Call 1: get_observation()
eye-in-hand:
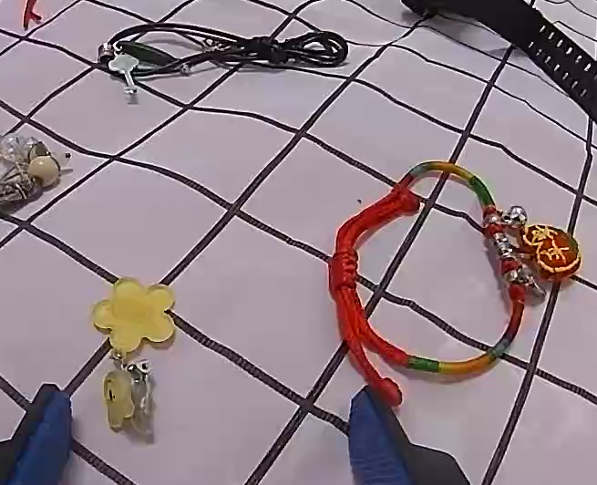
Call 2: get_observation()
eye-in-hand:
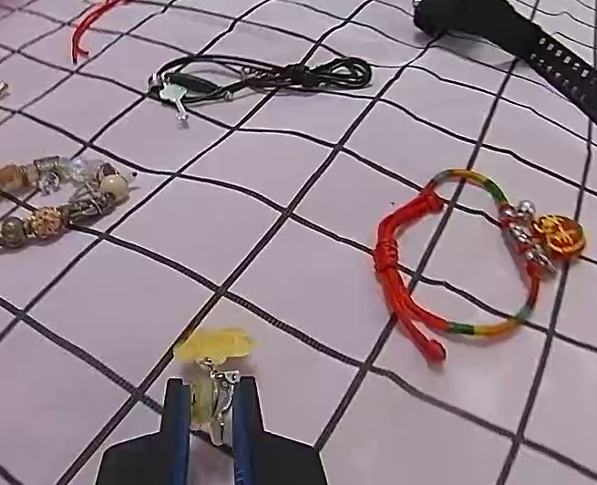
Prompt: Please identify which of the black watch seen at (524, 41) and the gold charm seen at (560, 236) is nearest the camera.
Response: The gold charm

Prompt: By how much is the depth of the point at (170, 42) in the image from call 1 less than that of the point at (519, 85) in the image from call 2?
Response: 37 mm

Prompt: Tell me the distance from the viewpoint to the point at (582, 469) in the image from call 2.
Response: 129 mm

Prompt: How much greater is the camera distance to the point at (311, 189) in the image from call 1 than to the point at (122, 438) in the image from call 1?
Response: 55 mm

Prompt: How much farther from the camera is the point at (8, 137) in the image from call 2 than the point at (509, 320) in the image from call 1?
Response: 71 mm

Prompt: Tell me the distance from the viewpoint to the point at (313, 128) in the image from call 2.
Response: 222 mm

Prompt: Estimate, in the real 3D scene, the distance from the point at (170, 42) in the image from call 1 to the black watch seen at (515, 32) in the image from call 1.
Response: 164 mm

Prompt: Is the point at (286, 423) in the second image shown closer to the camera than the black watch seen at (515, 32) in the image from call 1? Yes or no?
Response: Yes

